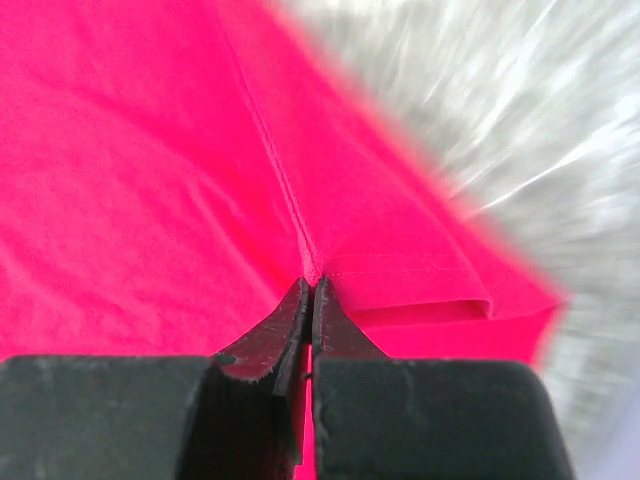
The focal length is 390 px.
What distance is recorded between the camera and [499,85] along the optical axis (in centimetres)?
27.2

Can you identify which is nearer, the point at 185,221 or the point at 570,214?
the point at 570,214

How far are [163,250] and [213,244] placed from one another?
44 mm

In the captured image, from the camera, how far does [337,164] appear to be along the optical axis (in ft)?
0.924

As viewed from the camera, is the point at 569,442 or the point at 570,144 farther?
the point at 569,442

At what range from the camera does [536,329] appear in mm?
285

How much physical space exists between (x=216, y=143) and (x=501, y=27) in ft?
0.720

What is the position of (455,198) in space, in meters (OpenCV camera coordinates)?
(0.093, -0.029, 0.286)

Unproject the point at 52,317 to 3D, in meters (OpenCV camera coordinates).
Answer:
(-0.243, 0.070, 0.344)

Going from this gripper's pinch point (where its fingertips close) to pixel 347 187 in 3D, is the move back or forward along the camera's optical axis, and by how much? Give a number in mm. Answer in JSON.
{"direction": "forward", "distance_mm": 128}

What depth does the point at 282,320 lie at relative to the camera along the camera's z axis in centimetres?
9.9

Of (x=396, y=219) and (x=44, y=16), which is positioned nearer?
(x=396, y=219)

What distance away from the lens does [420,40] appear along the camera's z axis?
0.275 m

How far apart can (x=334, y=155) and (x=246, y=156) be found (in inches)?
2.72

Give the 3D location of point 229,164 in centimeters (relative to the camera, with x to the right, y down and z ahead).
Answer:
(-7.6, -5.7, 30.3)

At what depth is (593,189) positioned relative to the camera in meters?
0.273

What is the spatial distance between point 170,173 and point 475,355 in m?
0.271

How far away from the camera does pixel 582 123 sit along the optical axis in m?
0.268

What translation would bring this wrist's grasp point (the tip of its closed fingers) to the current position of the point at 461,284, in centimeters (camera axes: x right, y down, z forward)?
(8.8, 1.0, 9.5)

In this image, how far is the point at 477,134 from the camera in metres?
0.278

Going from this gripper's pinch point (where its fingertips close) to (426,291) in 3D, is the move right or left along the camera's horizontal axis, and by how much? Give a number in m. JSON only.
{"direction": "right", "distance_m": 0.065}

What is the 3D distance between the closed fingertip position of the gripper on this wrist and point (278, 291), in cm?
16.5

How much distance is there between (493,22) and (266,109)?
168 millimetres

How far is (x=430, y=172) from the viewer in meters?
0.286

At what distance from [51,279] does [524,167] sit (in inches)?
15.51
